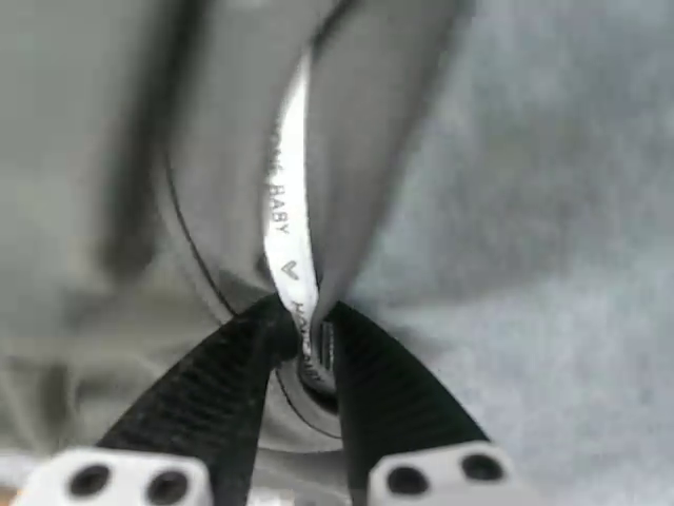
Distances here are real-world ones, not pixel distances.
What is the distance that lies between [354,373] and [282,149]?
0.164 ft

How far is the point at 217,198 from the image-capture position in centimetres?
10.7

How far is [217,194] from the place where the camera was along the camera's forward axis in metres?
0.11

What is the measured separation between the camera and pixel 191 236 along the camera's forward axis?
0.377 ft

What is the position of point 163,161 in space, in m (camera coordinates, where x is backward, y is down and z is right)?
(-0.103, -0.018, -0.036)

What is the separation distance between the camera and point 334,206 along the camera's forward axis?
0.340 feet

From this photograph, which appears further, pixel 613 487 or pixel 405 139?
pixel 613 487

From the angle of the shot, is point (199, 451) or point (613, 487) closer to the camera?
point (199, 451)

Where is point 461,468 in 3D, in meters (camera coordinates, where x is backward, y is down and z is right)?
(-0.076, 0.035, 0.021)

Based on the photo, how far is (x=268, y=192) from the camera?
0.339 ft

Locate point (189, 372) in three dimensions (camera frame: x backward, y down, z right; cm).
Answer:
(-9.8, 2.6, -2.9)

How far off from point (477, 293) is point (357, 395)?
0.140ft

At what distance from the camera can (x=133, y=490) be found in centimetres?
7.0

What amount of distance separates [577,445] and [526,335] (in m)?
0.08

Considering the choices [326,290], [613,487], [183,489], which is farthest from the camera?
[613,487]

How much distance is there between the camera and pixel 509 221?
102 millimetres

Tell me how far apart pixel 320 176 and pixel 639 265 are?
7.5 centimetres

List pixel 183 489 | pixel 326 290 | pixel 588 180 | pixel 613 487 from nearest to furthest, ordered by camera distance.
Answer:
pixel 183 489, pixel 588 180, pixel 326 290, pixel 613 487

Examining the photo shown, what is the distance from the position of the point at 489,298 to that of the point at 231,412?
2.71 inches

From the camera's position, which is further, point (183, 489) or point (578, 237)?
point (578, 237)

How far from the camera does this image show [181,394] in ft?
0.30

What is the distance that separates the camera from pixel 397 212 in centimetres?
10.2

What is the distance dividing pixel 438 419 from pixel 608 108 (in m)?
0.06
